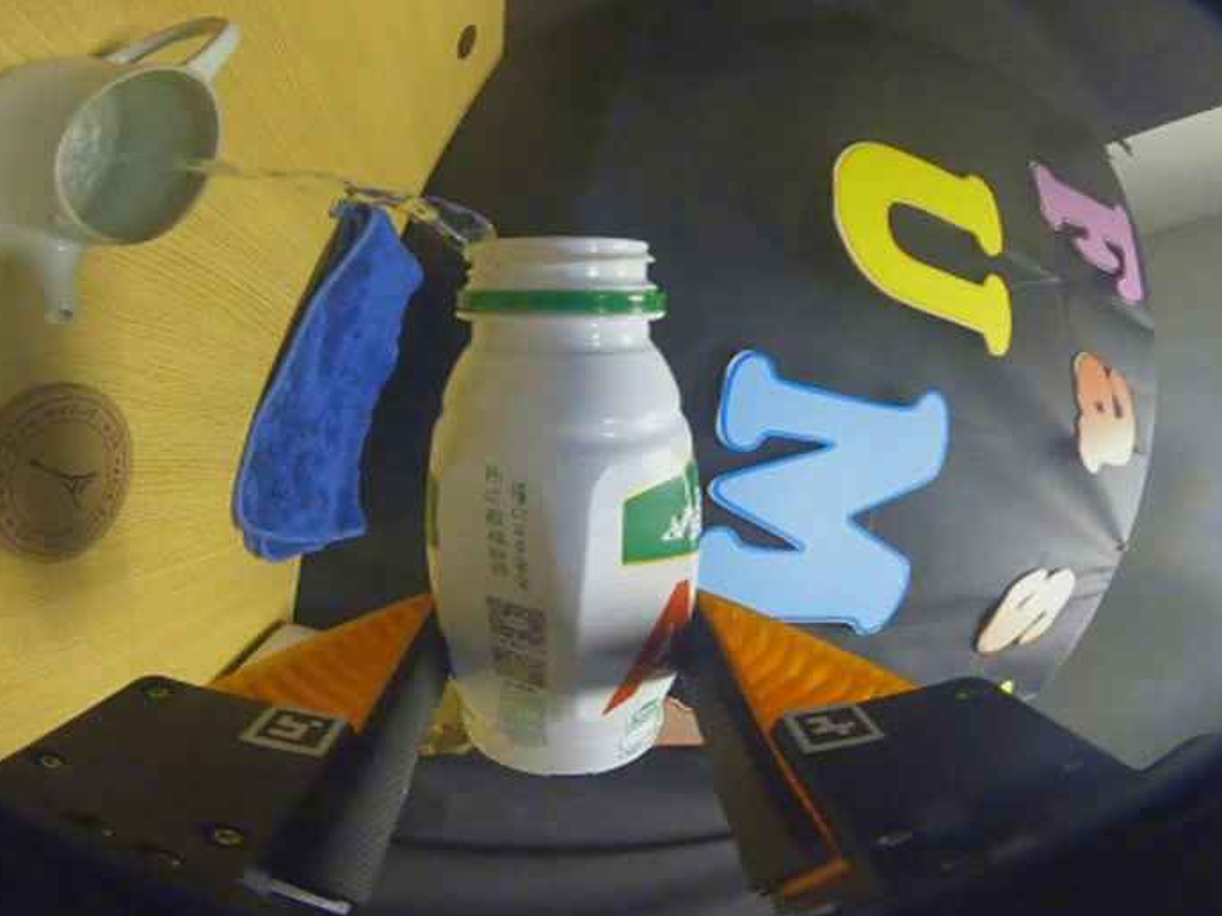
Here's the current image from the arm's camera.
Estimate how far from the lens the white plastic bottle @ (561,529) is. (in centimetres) About 10.1 cm.
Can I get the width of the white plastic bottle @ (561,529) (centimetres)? About 5.3 cm.
